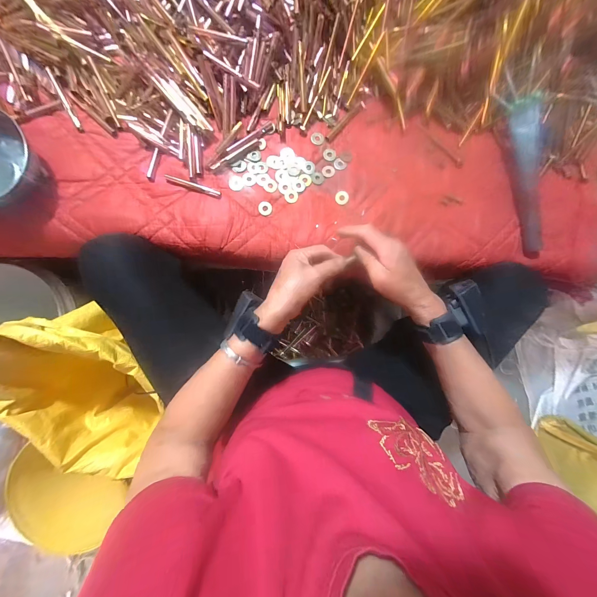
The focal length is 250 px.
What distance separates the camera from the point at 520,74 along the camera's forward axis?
1.285 ft

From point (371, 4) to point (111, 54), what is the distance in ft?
1.39

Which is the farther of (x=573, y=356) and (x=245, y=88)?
(x=573, y=356)

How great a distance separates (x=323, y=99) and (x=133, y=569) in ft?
1.96

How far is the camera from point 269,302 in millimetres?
311

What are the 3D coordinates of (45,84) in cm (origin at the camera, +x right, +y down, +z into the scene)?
(-39.1, -33.0, 38.9)

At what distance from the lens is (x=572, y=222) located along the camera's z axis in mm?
430

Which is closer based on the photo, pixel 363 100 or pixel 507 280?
pixel 507 280

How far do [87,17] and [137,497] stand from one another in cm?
66.9

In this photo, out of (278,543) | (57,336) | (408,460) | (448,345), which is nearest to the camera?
(278,543)

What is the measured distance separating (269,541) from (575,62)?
2.455 feet

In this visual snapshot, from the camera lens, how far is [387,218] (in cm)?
41.7

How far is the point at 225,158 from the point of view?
0.40m

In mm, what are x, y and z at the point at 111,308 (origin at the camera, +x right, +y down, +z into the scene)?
(-260, 15, 351)

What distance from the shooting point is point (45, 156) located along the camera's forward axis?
386 mm

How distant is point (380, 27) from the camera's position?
1.322ft

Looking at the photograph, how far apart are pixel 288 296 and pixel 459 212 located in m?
0.34

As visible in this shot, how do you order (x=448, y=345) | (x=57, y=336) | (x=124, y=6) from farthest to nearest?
(x=124, y=6), (x=57, y=336), (x=448, y=345)

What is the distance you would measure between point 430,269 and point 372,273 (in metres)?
0.16

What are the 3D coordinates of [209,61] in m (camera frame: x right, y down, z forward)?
(-0.133, -0.356, 0.378)

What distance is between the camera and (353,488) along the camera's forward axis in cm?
20.3

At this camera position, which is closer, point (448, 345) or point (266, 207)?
point (448, 345)

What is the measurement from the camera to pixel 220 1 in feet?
1.27
